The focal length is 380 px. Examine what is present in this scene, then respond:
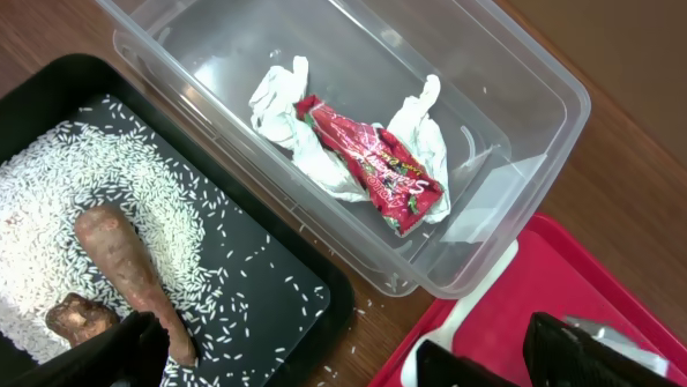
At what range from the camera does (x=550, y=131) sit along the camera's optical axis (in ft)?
0.89

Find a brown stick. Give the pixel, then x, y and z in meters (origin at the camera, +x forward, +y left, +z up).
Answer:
(127, 262), at (0.250, 0.145, -0.047)

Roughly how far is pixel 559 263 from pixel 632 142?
16.7 cm

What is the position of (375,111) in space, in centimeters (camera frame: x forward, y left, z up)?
(34.4, -3.0, 7.5)

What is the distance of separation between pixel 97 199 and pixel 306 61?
0.662 feet

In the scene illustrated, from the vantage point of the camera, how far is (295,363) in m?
0.28

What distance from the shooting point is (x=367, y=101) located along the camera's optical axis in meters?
0.34

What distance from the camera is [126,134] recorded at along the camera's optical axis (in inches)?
11.68

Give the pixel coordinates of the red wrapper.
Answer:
(374, 164)

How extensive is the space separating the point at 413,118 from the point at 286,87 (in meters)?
0.11

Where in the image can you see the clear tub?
[530, 142]

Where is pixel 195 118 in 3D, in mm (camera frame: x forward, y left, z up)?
(310, 122, 62)

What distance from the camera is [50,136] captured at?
0.935 feet

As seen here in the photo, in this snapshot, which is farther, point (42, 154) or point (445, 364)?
point (42, 154)

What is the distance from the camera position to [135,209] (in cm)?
28.4

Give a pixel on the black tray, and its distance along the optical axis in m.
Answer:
(323, 303), 0.295 m

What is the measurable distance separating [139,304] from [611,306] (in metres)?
0.40

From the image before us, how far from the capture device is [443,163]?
32.9 centimetres

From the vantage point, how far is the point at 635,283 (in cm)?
35.4

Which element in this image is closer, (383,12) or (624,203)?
(383,12)
